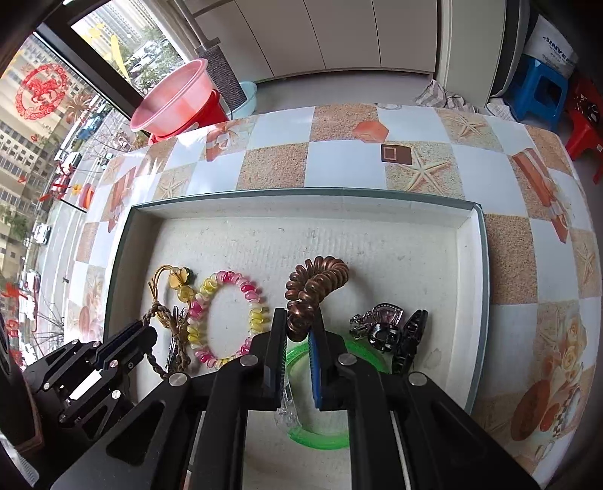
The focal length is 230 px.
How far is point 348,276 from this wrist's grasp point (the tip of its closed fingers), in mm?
40

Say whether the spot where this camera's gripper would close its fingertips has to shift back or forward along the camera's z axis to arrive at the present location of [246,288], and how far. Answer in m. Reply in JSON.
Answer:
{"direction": "forward", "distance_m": 0.025}

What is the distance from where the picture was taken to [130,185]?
0.26 metres

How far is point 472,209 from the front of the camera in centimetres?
10.5

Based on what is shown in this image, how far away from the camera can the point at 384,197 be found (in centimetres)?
12.3

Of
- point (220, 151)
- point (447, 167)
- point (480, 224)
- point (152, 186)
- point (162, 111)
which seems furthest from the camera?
point (162, 111)

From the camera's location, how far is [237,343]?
0.15 metres

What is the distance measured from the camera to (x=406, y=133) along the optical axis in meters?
0.16

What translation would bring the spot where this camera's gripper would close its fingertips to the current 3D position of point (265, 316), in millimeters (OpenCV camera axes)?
(-21, 3, 23)

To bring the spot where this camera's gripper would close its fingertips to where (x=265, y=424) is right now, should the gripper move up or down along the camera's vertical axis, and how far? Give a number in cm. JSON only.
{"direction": "down", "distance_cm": 8.1}

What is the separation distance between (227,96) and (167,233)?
106.9cm

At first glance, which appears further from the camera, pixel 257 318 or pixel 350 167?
pixel 350 167

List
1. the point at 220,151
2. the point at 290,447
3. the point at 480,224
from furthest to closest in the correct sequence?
the point at 220,151 > the point at 290,447 > the point at 480,224

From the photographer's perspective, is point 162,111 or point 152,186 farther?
point 162,111

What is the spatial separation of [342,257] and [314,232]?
0.088 feet

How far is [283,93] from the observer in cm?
102.4

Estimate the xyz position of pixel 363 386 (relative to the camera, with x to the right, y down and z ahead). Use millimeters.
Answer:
(21, 40, 62)

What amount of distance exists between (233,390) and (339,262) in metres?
0.10

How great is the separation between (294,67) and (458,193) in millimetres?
1250

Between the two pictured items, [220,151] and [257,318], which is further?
[220,151]

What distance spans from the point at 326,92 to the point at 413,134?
3.524 feet

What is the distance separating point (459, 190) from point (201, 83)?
2.794 ft

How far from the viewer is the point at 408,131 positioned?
0.16 meters

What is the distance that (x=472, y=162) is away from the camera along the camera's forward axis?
138 millimetres

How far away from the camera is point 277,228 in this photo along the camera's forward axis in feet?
0.55

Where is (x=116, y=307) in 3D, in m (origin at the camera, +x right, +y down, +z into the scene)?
(-0.178, 0.049, 0.177)

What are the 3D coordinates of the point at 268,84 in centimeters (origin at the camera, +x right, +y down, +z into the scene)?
(-15.5, -100.8, 107.5)
